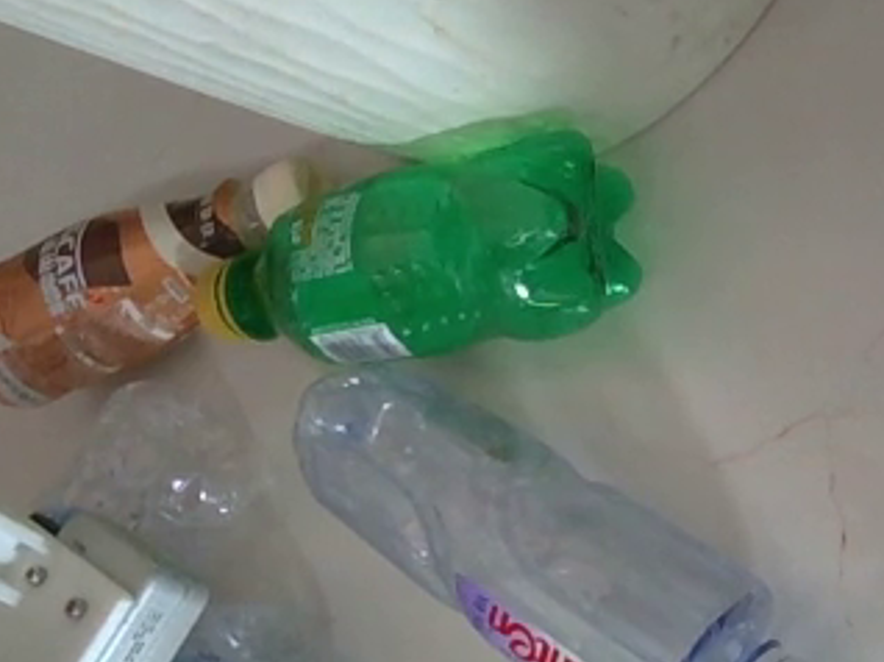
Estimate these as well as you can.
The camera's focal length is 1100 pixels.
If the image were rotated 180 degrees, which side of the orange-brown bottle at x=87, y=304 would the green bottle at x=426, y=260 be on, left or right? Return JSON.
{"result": "left"}
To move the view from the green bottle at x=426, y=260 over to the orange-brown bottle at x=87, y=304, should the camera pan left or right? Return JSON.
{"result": "left"}
